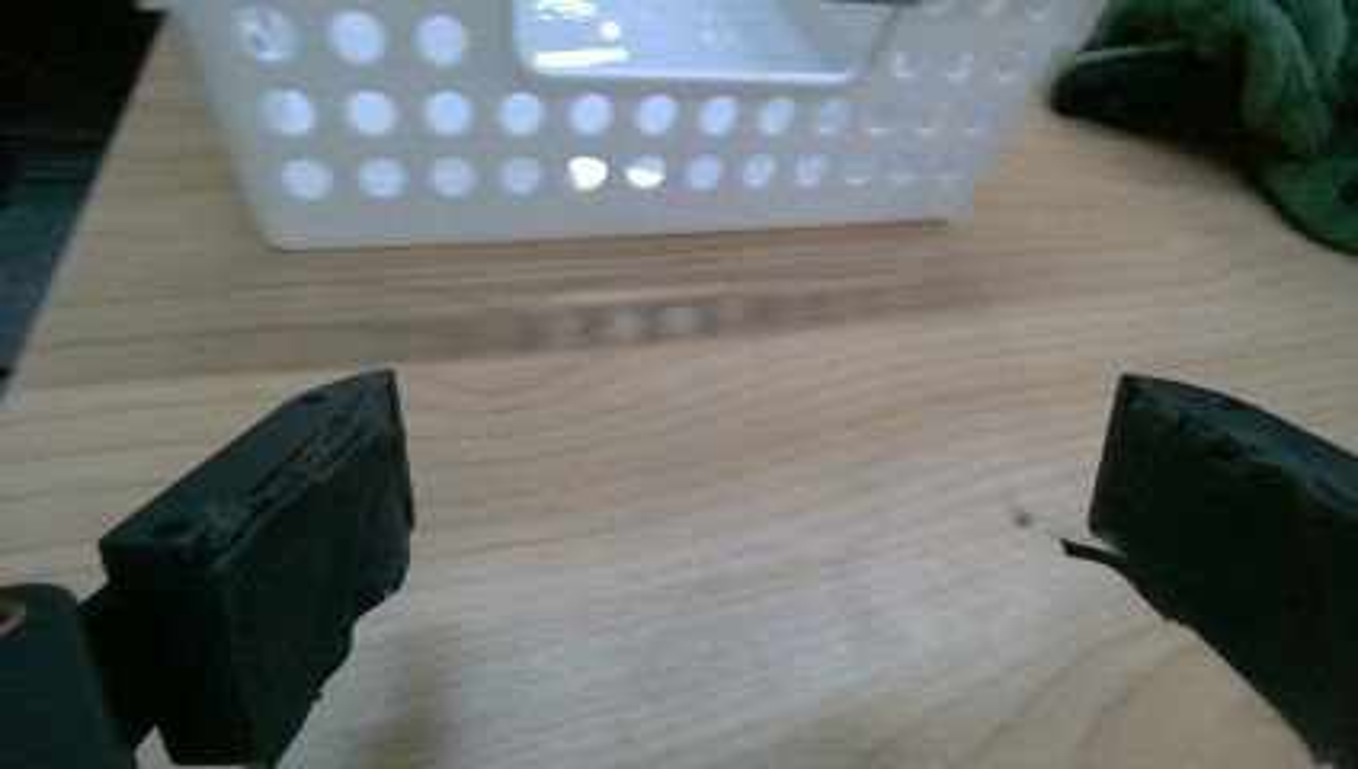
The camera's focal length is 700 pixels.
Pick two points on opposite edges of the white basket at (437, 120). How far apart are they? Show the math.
Real size ≈ 18.7 cm
Edge pixels: (219, 123), (1007, 123)
Size in pixels = 1007 − 219 = 788 px
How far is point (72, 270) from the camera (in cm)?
14.9
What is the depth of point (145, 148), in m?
0.179
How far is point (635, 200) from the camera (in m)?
0.175
